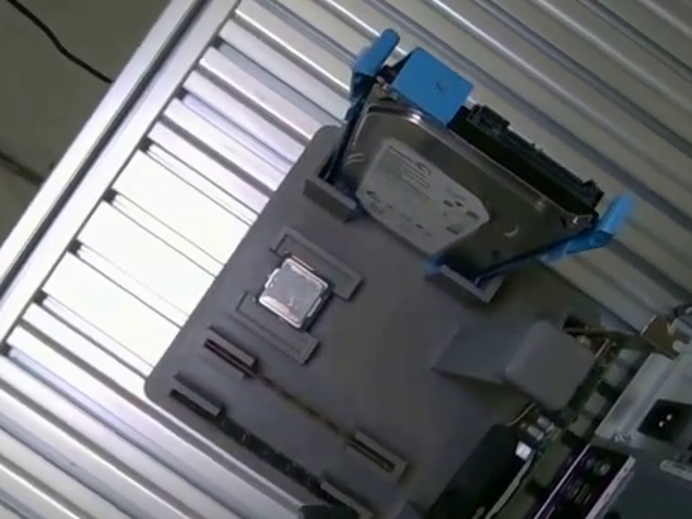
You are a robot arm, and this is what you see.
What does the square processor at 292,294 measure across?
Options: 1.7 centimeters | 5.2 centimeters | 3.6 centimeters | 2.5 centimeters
3.6 centimeters
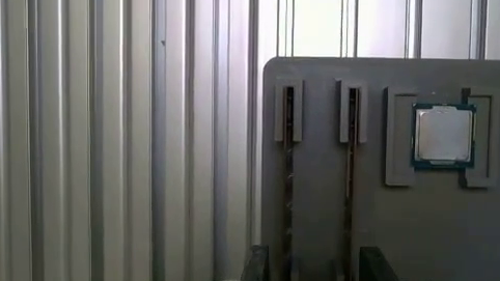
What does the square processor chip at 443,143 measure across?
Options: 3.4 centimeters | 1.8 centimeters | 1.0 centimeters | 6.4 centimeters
3.4 centimeters
